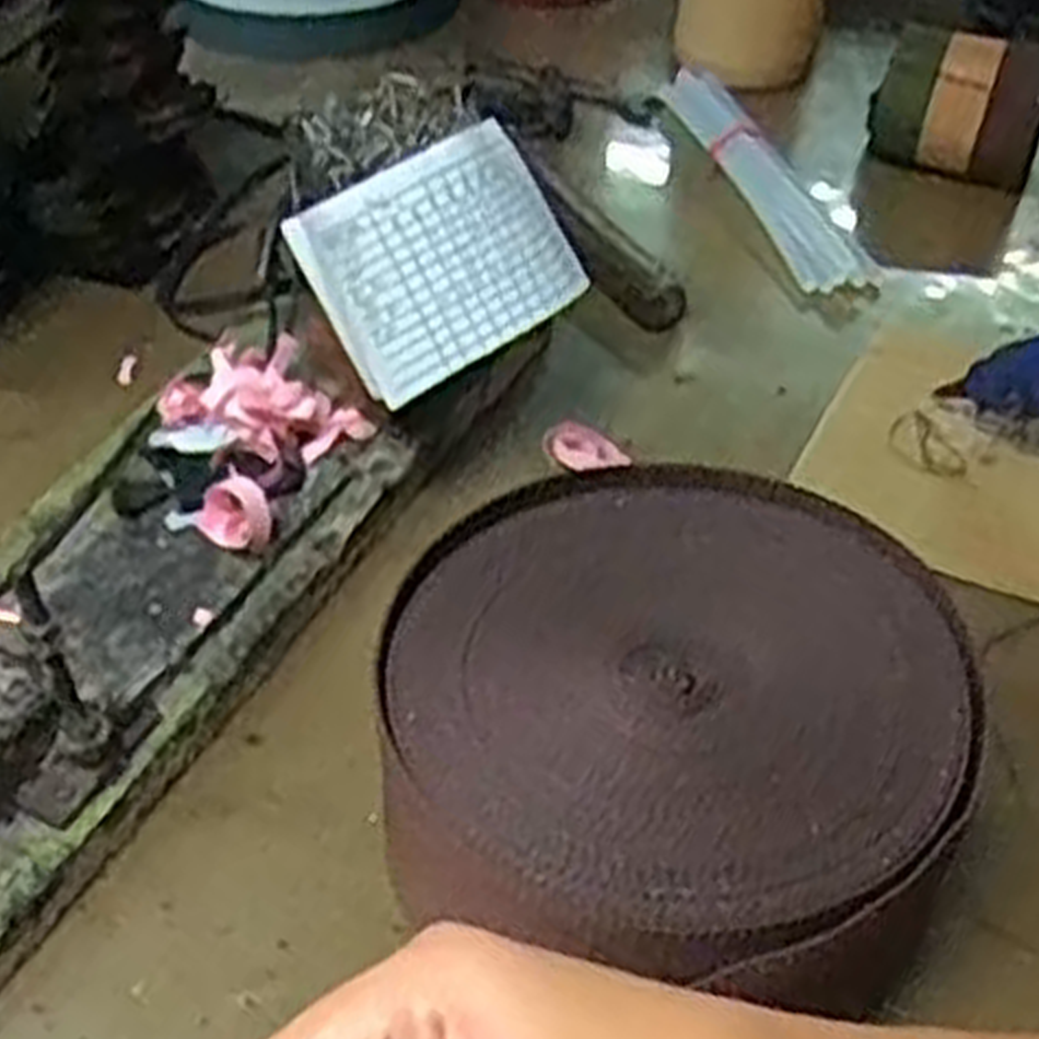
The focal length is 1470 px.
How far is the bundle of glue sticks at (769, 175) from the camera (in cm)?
71.0
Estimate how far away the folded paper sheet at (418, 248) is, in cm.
51.5
